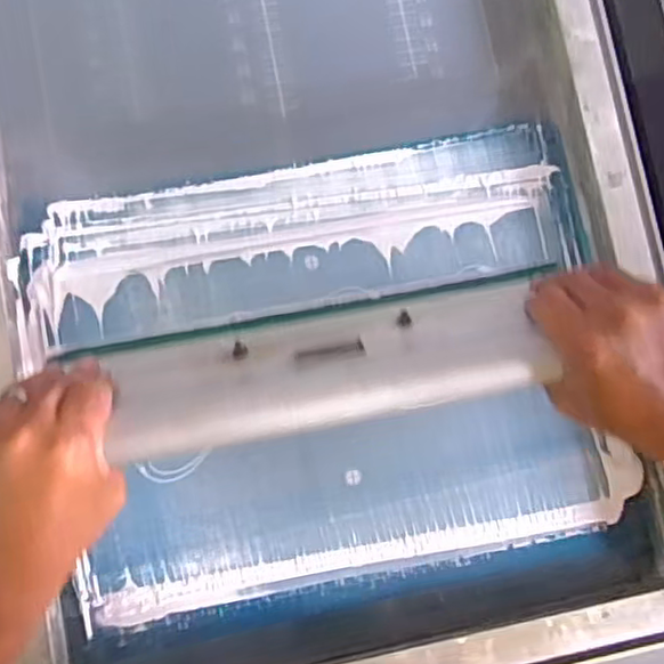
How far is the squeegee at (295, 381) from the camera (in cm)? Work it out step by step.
Edges: (107, 430), (548, 346)
Real span ≈ 27.0 cm
Span in the image = sqrt((548 - 107)^2 + (430 - 346)^2) = 449 px
Focal length ≈ 750 px
Distance = focal length * real span / span in the image = 750 * 27.0 / 449 = 45.1 cm
